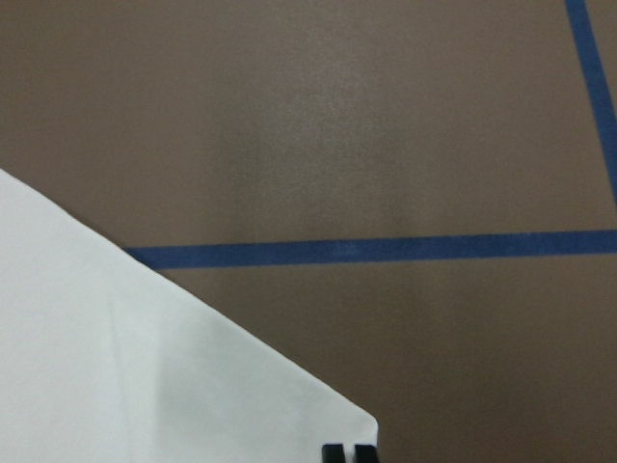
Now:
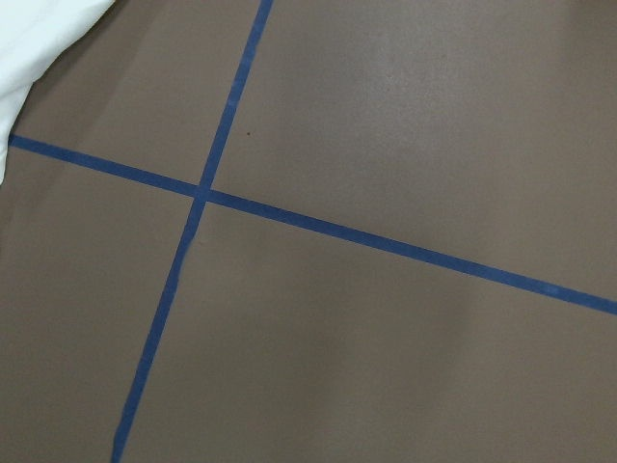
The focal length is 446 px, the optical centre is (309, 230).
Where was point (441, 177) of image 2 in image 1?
[117, 128]
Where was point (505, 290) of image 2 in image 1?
[263, 277]
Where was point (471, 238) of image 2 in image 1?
[186, 207]
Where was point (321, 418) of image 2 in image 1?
out of view
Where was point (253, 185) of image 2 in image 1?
out of view
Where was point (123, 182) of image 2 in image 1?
out of view
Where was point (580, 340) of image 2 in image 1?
[421, 323]
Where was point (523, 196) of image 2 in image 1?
[259, 115]
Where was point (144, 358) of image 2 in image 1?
out of view
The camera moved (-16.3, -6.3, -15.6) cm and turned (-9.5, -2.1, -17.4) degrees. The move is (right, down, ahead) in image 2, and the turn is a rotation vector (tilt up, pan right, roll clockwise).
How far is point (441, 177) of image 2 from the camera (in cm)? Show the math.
In image 1: (117, 128)
Lens distortion: small
Corrected for the turn = (117, 128) rotated by (9.5, 2.1, 17.4) degrees = (177, -5)
Parallax in x = 177 - 441 = -264 px
Pixels from centre = 177 - 309 = -132 px
Depth = (focal length · move right - pixels from centre · move ahead) / parallax = (446 · (-16.3) - (-132) · (-15.6)) / (-264) = (-7269.8 - 2059.2) / (-264) = -9329 / (-264) = 35.3 cm
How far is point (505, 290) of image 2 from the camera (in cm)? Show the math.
In image 1: (263, 277)
Lens distortion: small
Corrected for the turn = (263, 277) rotated by (9.5, 2.1, 17.4) degrees = (279, 191)
Parallax in x = 279 - 505 = -226 px
Pixels from centre = 279 - 309 = -30 px
Depth = (focal length · move right - pixels from centre · move ahead) / parallax = (446 · (-16.3) - (-30) · (-15.6)) / (-226) = (-7269.8 - 468) / (-226) = -7737.8 / (-226) = 34.2 cm
